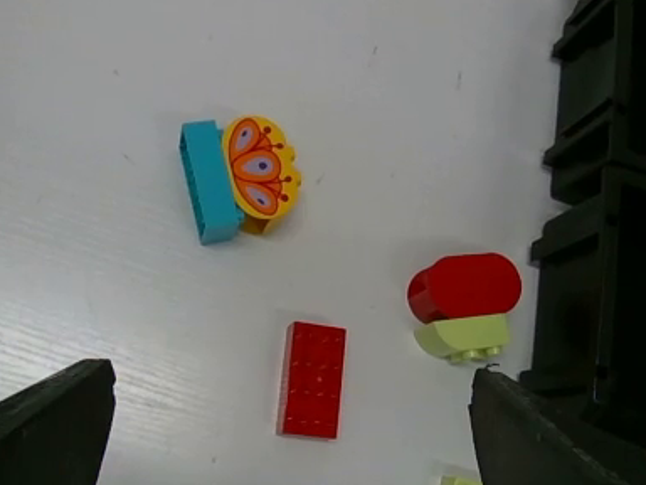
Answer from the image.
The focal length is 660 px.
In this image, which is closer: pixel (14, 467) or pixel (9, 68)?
Pixel (14, 467)
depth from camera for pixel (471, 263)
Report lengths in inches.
15.8 inches
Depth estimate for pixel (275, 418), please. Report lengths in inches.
14.7 inches
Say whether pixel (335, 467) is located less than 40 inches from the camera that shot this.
Yes
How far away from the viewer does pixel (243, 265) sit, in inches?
15.6 inches
